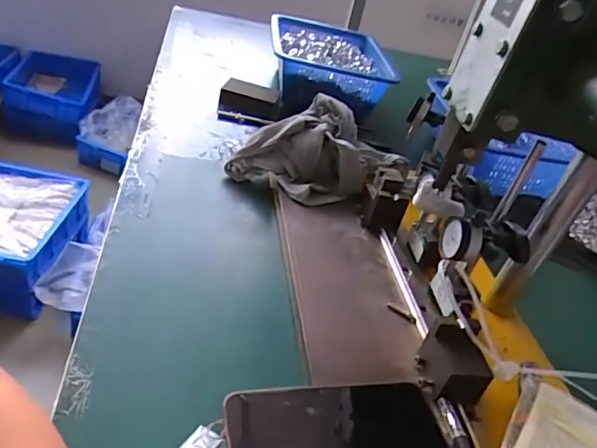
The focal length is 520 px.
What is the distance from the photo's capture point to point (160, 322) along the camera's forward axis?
1.608ft

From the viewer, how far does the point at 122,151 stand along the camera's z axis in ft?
6.562

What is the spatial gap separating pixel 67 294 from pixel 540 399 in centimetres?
120.8

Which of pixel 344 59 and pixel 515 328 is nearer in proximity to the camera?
pixel 515 328

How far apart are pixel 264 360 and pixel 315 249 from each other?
5.81 inches

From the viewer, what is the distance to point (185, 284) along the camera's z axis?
1.718 ft

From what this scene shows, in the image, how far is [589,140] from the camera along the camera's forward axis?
0.409m

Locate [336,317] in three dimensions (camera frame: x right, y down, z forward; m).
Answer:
(0.037, 0.090, 0.497)

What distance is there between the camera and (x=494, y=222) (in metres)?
0.473

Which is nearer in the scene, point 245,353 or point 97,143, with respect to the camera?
point 245,353

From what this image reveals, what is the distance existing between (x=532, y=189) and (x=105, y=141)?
5.702ft

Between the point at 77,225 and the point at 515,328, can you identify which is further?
the point at 77,225

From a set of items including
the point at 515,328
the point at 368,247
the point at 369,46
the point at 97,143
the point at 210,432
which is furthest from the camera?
the point at 97,143

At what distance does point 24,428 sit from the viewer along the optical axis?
0.296 m

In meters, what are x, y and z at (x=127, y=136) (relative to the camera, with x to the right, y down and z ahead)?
(-0.689, -0.354, 2.079)

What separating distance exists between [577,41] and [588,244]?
47.2cm

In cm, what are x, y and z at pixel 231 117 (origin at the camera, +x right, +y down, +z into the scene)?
(-11.1, -17.7, 86.3)

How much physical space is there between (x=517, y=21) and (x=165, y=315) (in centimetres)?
38.7

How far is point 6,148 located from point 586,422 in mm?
2465

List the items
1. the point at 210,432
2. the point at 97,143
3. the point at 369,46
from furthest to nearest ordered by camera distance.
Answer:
the point at 97,143
the point at 369,46
the point at 210,432

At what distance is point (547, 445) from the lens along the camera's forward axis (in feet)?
1.264

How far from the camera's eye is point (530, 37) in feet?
1.123

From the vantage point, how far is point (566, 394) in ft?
1.408
